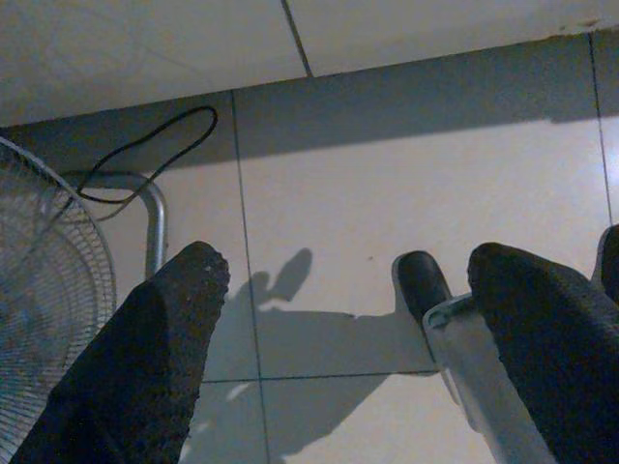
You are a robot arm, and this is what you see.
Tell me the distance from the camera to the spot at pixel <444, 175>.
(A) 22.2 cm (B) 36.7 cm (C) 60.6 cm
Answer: C
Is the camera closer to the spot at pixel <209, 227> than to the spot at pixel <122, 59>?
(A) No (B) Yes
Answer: A
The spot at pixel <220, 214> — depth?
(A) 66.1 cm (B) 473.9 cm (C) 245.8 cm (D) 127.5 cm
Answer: A
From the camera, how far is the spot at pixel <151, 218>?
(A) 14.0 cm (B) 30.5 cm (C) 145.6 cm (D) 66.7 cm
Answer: D
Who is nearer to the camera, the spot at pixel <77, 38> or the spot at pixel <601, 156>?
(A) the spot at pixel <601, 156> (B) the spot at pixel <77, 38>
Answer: B
